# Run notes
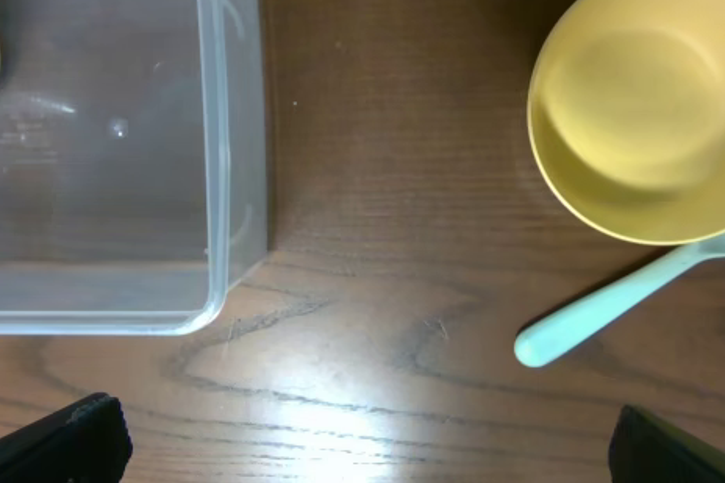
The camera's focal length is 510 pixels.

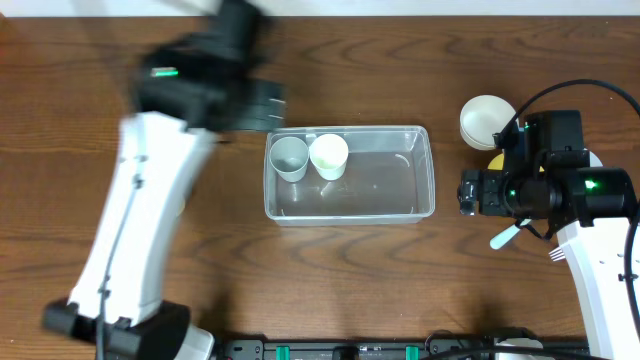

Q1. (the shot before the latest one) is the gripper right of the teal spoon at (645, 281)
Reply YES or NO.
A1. NO

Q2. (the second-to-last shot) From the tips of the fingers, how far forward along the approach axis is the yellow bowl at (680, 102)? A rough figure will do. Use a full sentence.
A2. Moving straight along its axis, the tool tip reaches the level of the yellow bowl at (680, 102) after 189 millimeters.

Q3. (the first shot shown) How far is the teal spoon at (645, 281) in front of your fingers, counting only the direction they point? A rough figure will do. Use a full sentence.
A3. The remaining forward travel before the fingers are even with the teal spoon at (645, 281) is 162 millimeters.

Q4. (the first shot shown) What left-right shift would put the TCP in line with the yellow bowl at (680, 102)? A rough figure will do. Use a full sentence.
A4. The left/right displacement of the yellow bowl at (680, 102) relative to the tool tip is 158 millimeters to the right.

